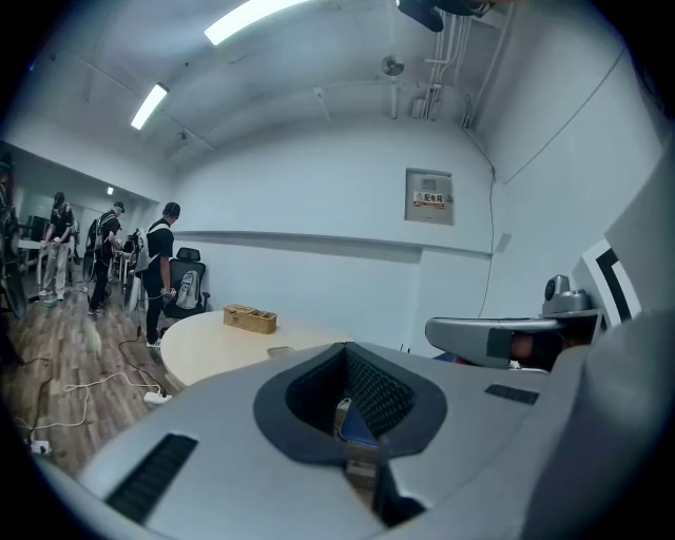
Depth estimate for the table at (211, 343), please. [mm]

543 millimeters

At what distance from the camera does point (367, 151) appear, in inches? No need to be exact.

56 inches

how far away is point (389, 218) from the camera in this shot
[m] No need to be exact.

1.33 meters

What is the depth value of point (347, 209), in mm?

1416 millimeters

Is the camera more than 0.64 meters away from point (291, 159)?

yes

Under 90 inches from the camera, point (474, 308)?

yes

